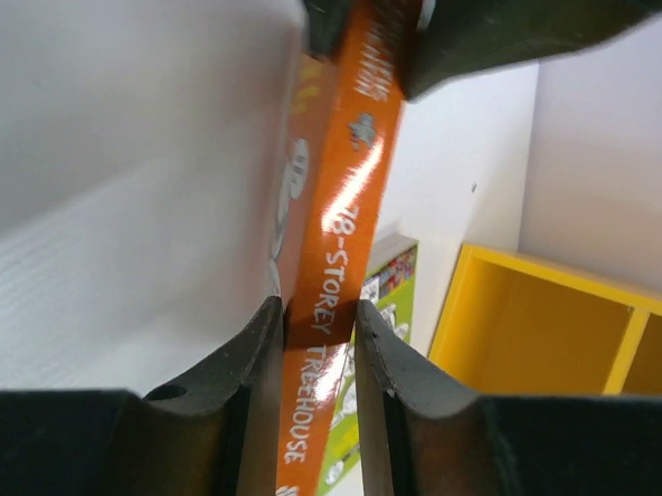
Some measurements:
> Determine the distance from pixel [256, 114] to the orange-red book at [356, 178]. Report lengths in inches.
About 4.9 inches
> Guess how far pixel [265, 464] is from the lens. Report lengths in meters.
About 0.088 meters
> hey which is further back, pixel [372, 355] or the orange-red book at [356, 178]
The orange-red book at [356, 178]
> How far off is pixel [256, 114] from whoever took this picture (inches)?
About 9.1 inches
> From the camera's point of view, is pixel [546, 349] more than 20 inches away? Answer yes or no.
Yes
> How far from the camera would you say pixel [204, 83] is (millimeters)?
About 203 millimeters
